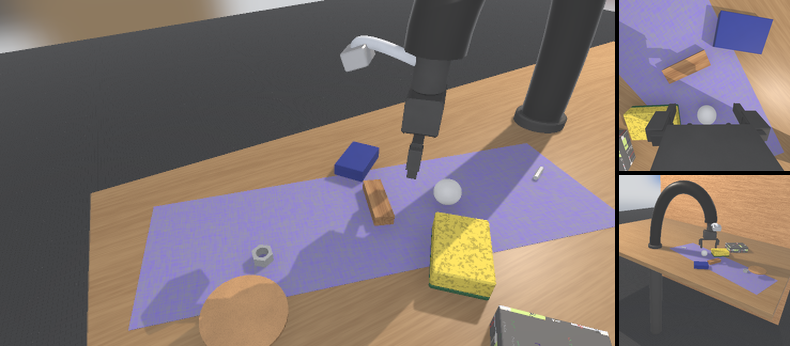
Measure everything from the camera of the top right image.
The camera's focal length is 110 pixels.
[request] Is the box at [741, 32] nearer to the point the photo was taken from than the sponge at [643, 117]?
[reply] Yep
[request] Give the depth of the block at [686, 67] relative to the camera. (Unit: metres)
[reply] About 0.192 metres
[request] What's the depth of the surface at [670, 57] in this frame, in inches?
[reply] About 8.0 inches
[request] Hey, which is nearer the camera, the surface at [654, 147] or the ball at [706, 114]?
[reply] The ball at [706, 114]
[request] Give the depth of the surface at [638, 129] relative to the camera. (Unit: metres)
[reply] About 0.217 metres
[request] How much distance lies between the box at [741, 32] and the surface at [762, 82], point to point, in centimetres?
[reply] About 11.4 centimetres
